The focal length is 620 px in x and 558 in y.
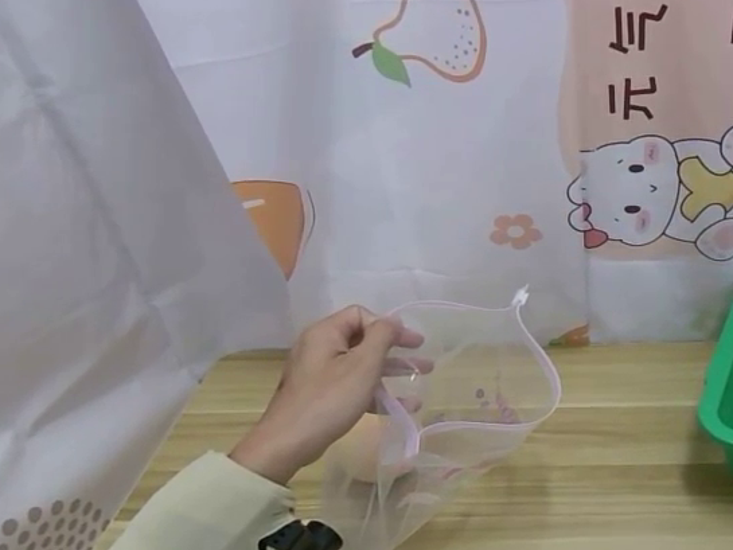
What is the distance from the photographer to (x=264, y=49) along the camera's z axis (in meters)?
0.553

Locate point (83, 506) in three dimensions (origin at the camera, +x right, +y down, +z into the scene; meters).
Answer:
(-0.226, 0.216, 0.595)

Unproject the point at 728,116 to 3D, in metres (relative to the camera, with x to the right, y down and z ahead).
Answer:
(0.304, -0.157, 0.490)

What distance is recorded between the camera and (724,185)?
0.529m

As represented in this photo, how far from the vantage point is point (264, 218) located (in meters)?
0.602

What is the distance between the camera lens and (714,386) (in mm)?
470

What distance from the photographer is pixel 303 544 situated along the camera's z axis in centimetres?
37.5

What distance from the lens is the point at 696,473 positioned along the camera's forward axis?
50.7 centimetres

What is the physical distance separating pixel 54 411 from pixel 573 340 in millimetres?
490

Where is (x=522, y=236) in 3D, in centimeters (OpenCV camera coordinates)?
(15.0, -4.4, 60.6)

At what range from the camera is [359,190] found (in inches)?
25.24

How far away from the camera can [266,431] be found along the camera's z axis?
368 mm

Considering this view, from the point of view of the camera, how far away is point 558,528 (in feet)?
1.649

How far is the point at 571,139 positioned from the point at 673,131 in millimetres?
98
